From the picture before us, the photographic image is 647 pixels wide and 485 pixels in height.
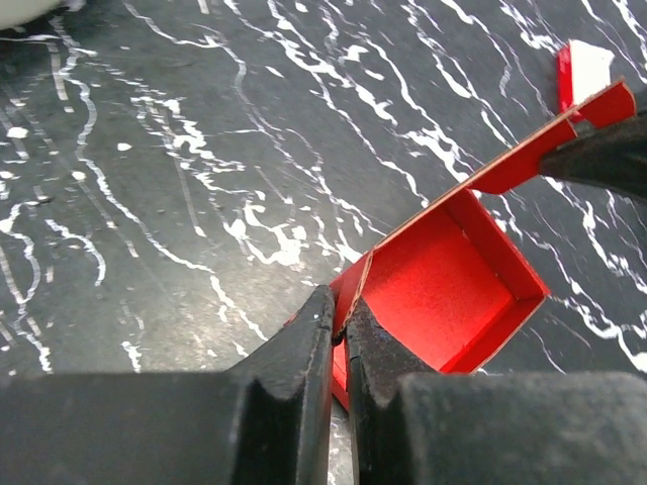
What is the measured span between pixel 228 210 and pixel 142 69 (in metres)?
0.10

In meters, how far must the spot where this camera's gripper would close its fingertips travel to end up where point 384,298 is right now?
0.10

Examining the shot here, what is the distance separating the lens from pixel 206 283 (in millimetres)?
226

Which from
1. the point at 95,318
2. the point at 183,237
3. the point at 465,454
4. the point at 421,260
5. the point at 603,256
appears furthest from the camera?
the point at 603,256

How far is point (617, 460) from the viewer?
0.03 meters

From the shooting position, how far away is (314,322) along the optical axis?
0.359 ft

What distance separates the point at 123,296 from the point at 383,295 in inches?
5.19

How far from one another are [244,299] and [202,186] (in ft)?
0.22

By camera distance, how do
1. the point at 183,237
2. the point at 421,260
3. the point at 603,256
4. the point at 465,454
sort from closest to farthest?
the point at 465,454, the point at 183,237, the point at 421,260, the point at 603,256

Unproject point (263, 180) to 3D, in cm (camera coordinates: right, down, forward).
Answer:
(-3.4, -3.5, 25.2)

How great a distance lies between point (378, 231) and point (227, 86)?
0.411 ft

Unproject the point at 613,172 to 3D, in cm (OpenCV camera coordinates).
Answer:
(12.3, -3.0, 17.9)

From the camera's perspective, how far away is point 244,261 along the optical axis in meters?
0.23

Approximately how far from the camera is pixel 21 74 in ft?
0.77

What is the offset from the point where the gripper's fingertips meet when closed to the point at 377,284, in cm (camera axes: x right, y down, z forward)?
(2.5, 0.4, 9.2)

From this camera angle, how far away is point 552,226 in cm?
29.9

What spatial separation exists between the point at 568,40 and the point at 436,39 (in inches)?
5.43

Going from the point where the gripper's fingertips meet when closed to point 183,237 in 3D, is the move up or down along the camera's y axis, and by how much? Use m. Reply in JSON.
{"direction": "up", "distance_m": 0.021}

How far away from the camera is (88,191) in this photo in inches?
8.85

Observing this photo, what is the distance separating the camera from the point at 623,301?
29.5 cm

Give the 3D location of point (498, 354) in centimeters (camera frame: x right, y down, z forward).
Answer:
(10.6, 6.7, 25.7)

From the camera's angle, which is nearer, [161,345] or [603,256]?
[161,345]

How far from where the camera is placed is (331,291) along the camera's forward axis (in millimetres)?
148

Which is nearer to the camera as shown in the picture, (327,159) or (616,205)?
(327,159)

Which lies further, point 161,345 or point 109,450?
point 161,345

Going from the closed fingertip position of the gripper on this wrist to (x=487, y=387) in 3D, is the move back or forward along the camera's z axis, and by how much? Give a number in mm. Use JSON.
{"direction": "back", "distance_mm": 117}
